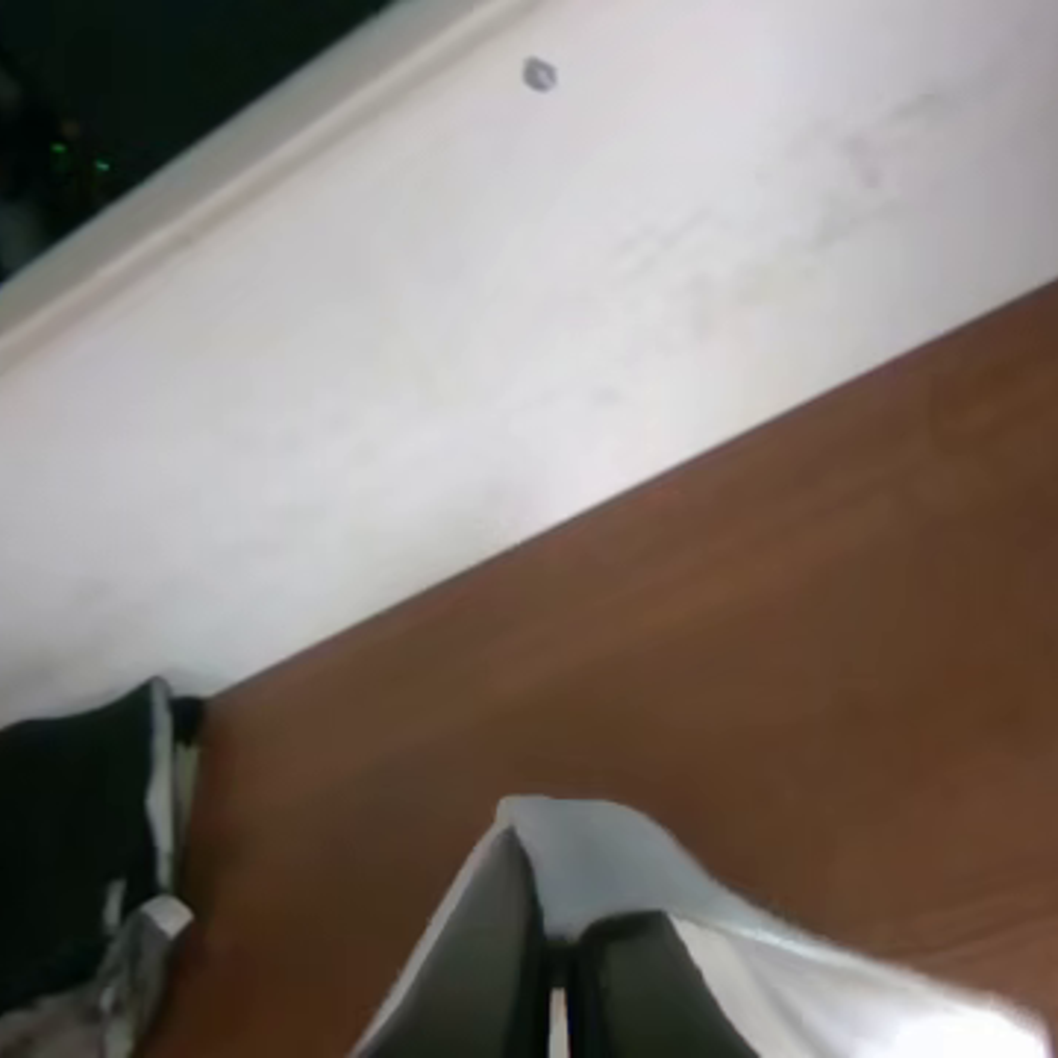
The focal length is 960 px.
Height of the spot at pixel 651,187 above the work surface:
22.9 centimetres
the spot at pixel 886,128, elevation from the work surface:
18.2 centimetres
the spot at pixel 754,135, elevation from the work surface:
22.4 centimetres
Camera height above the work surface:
55.8 centimetres
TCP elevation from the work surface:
47.4 centimetres
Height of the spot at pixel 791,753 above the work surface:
0.0 centimetres
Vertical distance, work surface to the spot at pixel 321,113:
37.5 centimetres
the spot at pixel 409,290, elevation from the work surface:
25.4 centimetres
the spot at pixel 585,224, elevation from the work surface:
23.0 centimetres
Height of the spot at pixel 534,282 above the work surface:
21.1 centimetres
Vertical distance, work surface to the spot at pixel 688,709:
0.0 centimetres
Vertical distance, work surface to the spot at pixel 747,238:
15.9 centimetres
